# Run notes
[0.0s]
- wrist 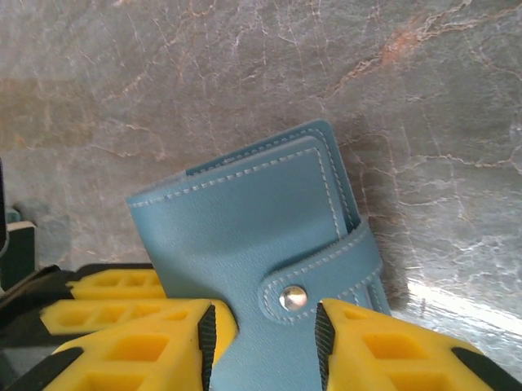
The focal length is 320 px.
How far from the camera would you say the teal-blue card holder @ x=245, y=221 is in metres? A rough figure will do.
0.11 meters
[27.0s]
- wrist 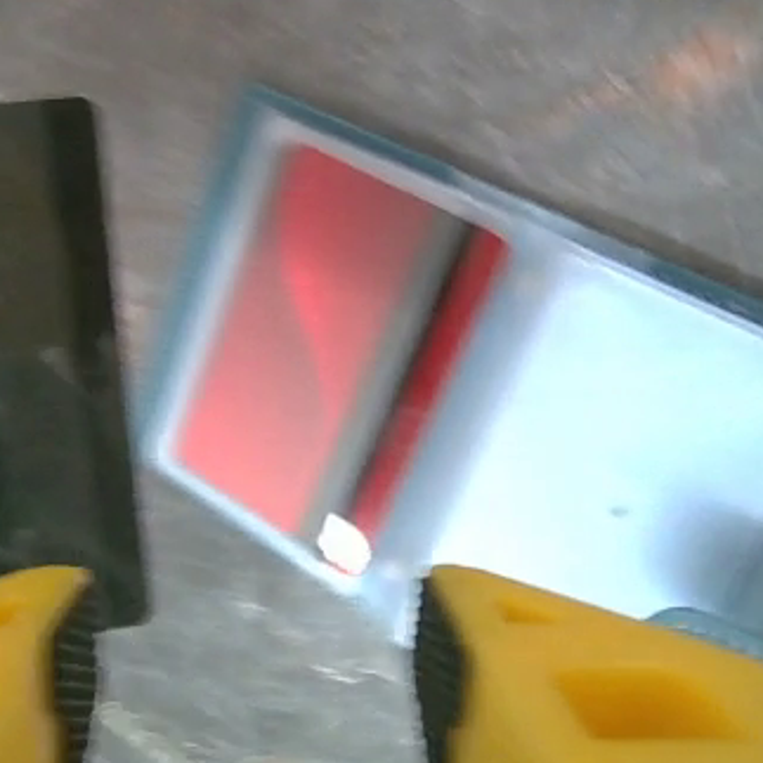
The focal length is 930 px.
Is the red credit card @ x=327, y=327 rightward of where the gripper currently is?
yes
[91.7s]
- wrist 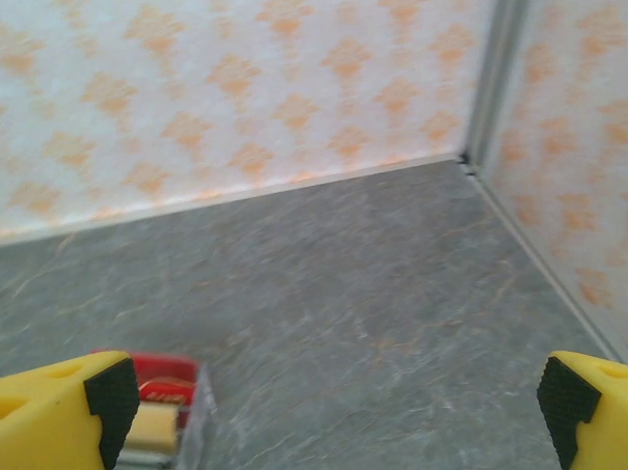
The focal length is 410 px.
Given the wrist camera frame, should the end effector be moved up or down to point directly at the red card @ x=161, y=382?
down
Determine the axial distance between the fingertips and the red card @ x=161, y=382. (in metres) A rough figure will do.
0.17 meters
